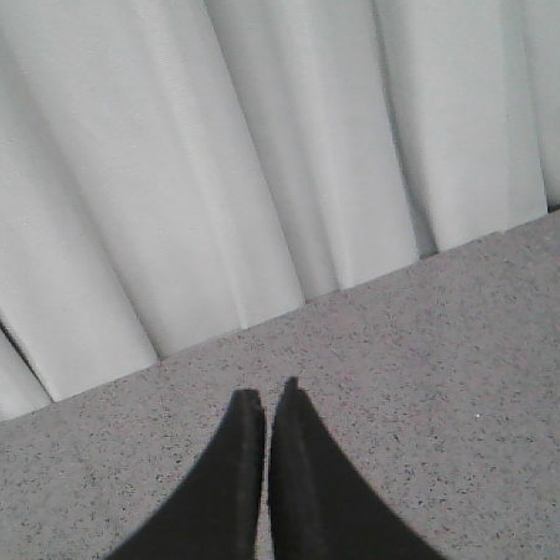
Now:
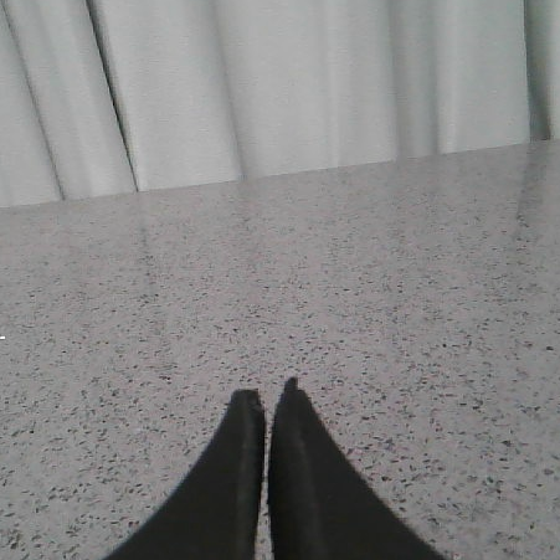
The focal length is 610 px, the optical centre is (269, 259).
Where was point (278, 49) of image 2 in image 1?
[166, 241]
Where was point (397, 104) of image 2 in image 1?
[293, 258]
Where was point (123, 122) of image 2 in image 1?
[21, 348]
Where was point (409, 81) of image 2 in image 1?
[300, 233]
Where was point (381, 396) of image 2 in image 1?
out of view
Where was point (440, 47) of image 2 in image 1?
[324, 207]
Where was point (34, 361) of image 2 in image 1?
out of view
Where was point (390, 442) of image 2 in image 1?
out of view
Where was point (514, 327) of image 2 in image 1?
out of view
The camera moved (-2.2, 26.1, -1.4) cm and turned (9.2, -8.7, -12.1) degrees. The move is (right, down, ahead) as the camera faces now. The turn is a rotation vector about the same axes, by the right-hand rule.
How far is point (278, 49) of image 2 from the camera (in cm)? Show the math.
Match in image 1: (166, 241)
Lens distortion: small
Without the rotation = (166, 241) rotated by (-9.2, 8.7, 12.1) degrees = (254, 327)
Disparity in y = 327 - 49 = 278 px
Pixels from centre = 327 - 259 = 68 px
Depth = (focal length * move down - pixels from centre * move ahead) / disparity = (610 * 26.1 - 68 * (-1.4)) / 278 = (15921 - (-95.2)) / 278 = 16016.2 / 278 = 57.6 cm
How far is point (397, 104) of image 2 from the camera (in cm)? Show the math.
Match in image 1: (293, 258)
Lens distortion: small
Without the rotation = (293, 258) rotated by (-9.2, 8.7, 12.1) degrees = (377, 372)
Disparity in y = 372 - 104 = 268 px
Pixels from centre = 372 - 259 = 113 px
Depth = (focal length * move down - pixels from centre * move ahead) / disparity = (610 * 26.1 - 113 * (-1.4)) / 268 = (15921 - (-158.2)) / 268 = 16079.2 / 268 = 60.0 cm
